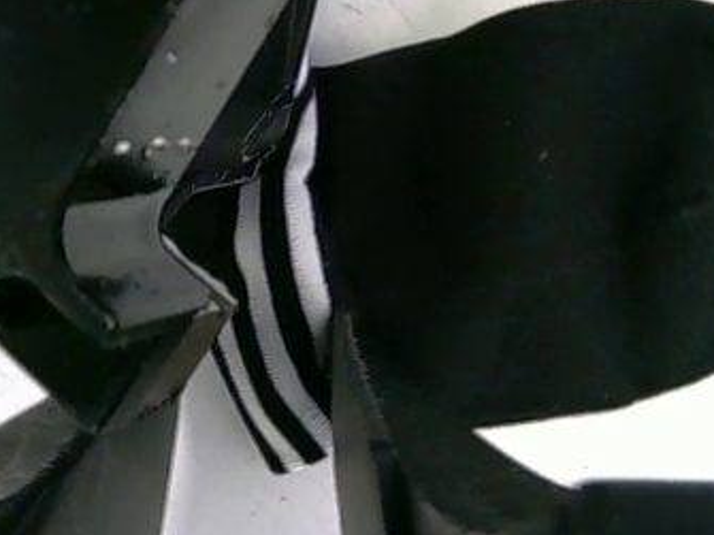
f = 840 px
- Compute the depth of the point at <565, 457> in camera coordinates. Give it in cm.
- 17.9 cm.
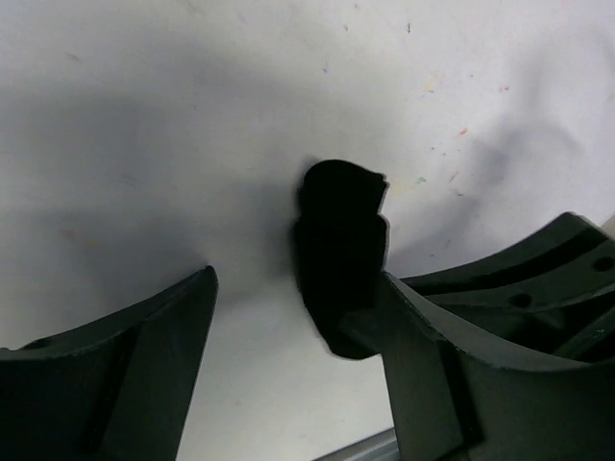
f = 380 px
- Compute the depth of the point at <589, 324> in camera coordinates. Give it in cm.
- 14.6 cm.
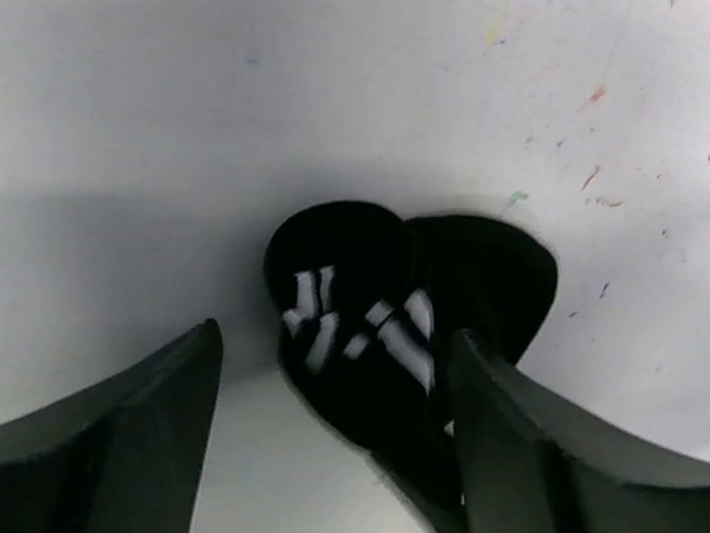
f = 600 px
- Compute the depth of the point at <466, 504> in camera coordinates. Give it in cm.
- 12.5 cm.
